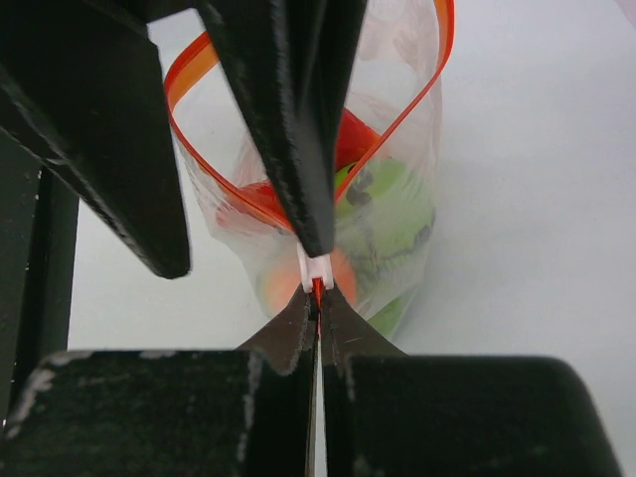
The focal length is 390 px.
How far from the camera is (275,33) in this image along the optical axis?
8.0cm

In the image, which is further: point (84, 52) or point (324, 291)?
point (324, 291)

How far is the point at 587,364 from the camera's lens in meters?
0.337

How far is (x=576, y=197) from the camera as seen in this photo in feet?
1.319

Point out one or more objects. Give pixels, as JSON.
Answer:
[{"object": "zipper", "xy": [446, 25]}]

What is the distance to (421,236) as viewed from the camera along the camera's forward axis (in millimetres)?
372

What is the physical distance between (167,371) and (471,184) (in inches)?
16.34

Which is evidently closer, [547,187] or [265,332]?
[265,332]

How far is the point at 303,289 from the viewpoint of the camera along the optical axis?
12.8 centimetres

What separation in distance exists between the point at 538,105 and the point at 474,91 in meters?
0.075

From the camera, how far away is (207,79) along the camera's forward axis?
1.507 ft

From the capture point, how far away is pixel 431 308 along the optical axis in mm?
354

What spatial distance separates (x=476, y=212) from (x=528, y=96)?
176 mm

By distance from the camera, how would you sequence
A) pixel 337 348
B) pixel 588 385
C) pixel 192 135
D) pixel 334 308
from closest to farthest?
pixel 337 348, pixel 334 308, pixel 588 385, pixel 192 135

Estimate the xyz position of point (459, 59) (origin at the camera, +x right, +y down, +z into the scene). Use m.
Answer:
(0.169, -0.224, 0.475)

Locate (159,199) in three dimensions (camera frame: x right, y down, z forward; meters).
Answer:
(-0.048, -0.012, 0.113)

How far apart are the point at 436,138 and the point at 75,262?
1.275 ft

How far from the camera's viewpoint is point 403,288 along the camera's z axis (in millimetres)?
353
